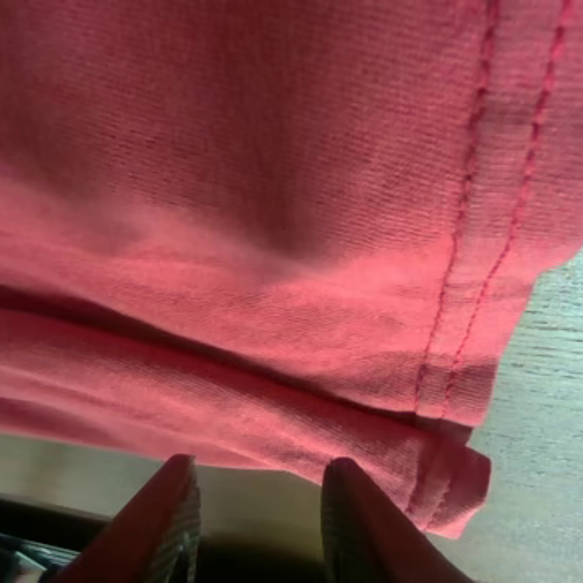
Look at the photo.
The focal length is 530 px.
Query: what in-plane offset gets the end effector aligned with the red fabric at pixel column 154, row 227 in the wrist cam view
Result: left 2.0 centimetres / up 4.0 centimetres
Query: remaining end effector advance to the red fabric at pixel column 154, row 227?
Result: 2.6 centimetres
